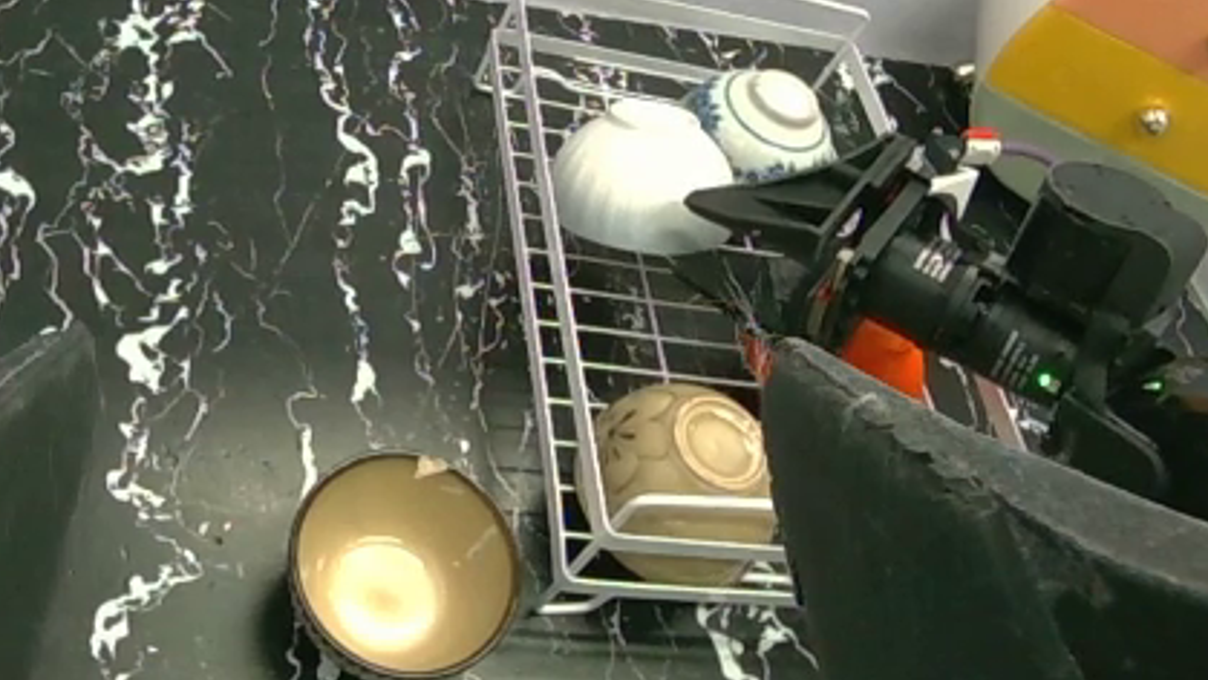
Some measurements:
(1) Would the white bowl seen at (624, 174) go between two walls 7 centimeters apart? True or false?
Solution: false
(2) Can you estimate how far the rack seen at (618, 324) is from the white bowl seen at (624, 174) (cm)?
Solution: The segment joining the white bowl seen at (624, 174) and the rack seen at (618, 324) has a length of 12.0 centimeters.
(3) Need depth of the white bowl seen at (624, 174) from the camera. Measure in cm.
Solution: The estimated depth of the white bowl seen at (624, 174) from the camera is 65.8 centimeters.
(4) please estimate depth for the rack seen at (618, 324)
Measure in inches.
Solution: The camera is separated from the rack seen at (618, 324) by 28.8 inches.
